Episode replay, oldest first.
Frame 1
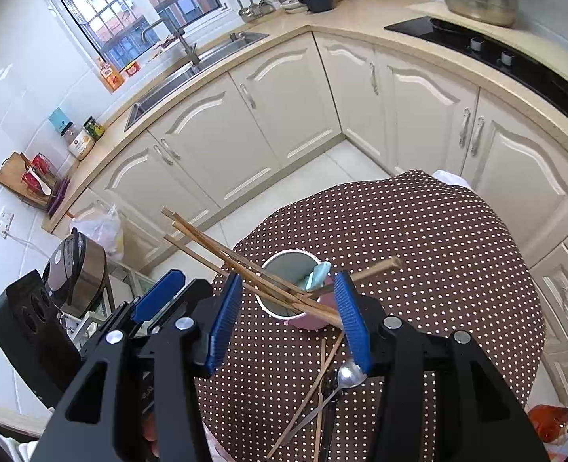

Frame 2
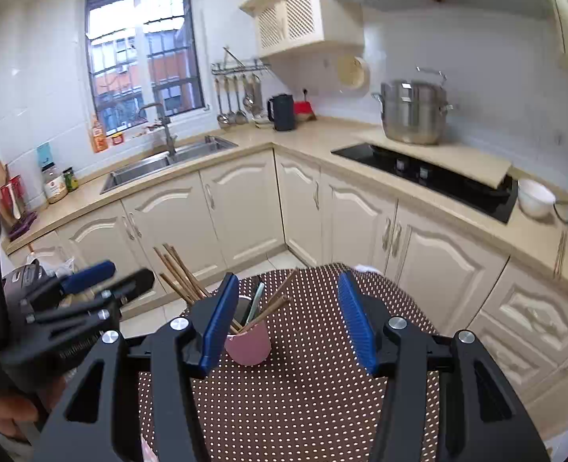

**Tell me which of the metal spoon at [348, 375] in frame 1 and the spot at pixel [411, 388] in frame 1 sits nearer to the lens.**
The spot at pixel [411, 388] in frame 1 is the nearer one.

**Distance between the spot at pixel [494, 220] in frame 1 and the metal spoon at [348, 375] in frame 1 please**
My estimate is 13.0 inches.

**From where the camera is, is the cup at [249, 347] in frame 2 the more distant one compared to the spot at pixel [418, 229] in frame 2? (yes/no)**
No.

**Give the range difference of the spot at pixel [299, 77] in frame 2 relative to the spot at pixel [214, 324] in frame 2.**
The spot at pixel [299, 77] in frame 2 sits 61.7 inches further back.

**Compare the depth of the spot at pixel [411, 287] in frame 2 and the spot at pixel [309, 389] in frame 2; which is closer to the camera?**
Should be the spot at pixel [309, 389] in frame 2.

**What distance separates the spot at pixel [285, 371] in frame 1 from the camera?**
Looks like 12.1 inches.

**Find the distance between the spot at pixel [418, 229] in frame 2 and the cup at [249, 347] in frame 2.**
Best guess: 23.7 inches.

